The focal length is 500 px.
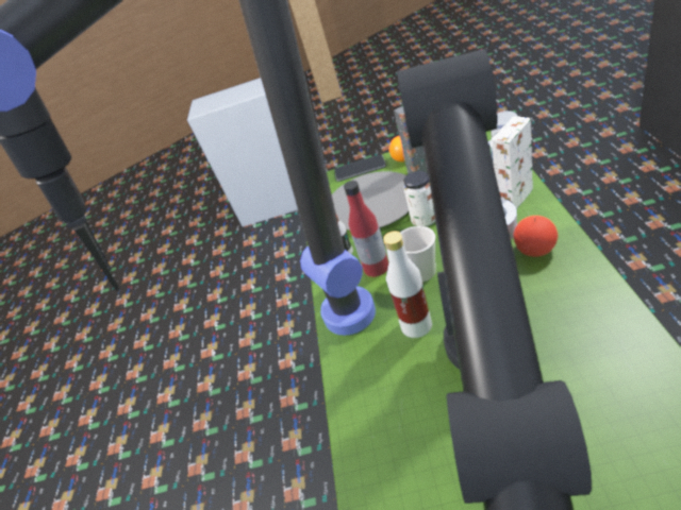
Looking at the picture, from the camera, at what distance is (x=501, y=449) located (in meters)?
0.47

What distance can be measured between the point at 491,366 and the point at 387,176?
925 mm

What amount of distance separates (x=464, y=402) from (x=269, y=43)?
52.0 cm

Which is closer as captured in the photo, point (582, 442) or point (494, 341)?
point (582, 442)

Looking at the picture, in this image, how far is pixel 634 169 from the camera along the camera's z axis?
7.849 feet

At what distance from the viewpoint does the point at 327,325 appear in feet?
3.38

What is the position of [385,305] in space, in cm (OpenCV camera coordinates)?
(9.4, 10.5, 104.9)

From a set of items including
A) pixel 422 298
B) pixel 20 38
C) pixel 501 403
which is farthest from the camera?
pixel 422 298

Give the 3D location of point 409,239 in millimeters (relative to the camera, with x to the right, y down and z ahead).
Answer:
(146, -33, 1072)

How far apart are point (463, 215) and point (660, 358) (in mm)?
481

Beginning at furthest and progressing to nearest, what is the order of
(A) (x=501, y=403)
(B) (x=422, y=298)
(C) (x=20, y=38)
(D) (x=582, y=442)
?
(B) (x=422, y=298) → (C) (x=20, y=38) → (A) (x=501, y=403) → (D) (x=582, y=442)

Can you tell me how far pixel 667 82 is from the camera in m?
2.30

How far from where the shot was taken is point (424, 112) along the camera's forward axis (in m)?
0.66

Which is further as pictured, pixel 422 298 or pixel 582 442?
pixel 422 298

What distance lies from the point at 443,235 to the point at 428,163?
10.9 centimetres

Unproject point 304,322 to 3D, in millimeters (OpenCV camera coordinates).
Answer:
(-158, 300, 2243)

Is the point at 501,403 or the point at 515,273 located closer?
the point at 501,403

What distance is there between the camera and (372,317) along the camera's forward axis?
1.02 metres

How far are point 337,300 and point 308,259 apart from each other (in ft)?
0.33

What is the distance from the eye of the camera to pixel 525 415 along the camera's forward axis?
0.47 metres

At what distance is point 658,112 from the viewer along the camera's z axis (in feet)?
7.97

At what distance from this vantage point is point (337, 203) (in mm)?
1351

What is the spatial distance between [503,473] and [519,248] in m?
0.63
